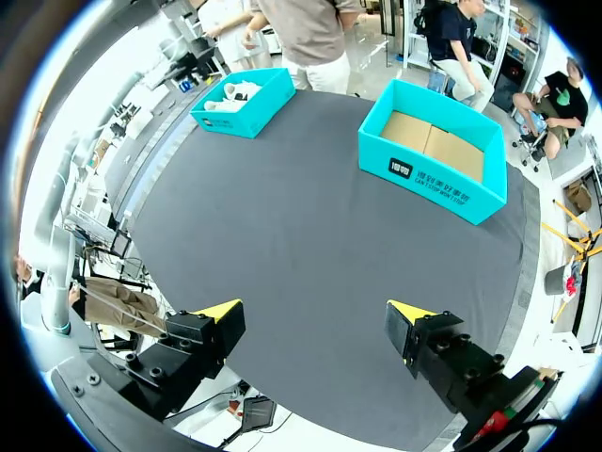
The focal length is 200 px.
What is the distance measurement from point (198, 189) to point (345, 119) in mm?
577

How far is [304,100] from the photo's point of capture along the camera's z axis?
661 mm

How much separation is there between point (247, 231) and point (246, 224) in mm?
20

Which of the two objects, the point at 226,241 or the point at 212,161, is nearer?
the point at 226,241

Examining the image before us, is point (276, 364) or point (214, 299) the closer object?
point (276, 364)

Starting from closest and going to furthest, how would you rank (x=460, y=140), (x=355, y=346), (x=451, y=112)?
(x=355, y=346) → (x=451, y=112) → (x=460, y=140)

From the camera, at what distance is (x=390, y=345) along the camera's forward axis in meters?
0.367

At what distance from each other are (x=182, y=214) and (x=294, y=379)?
0.654m

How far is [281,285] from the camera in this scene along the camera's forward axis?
18.09 inches

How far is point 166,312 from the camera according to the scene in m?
1.327

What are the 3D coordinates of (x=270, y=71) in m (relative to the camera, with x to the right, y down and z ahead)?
(-0.187, -0.661, 0.598)

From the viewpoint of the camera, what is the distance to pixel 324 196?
0.508 m

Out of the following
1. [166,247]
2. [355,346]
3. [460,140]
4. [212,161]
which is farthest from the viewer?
[212,161]

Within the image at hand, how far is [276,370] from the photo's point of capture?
39.5 cm

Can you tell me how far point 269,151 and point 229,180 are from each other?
16.6 centimetres

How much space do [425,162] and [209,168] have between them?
708 mm

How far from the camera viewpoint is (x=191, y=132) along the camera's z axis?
0.788m

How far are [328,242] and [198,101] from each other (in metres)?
1.441

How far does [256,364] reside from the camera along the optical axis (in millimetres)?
407

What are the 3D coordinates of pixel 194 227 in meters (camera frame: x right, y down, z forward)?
(-0.409, -0.015, 0.575)

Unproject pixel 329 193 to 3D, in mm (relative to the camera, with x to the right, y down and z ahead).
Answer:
(36, -100, 508)

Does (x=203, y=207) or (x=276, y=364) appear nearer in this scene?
(x=276, y=364)

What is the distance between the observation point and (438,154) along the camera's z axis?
18.76 inches
